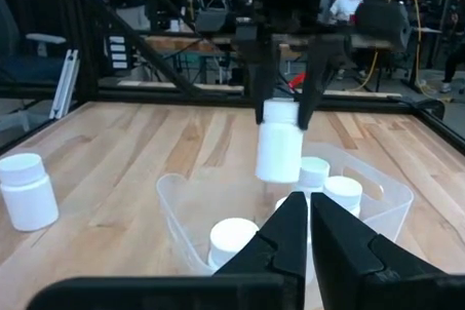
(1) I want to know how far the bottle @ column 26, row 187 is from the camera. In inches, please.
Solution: 12.7 inches from the camera.
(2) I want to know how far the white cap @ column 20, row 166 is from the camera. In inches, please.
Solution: 12.5 inches from the camera.
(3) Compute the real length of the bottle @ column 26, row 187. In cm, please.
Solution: Maybe 7.9 centimetres.
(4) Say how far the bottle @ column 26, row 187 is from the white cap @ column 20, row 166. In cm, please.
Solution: Looks like 2.1 centimetres.
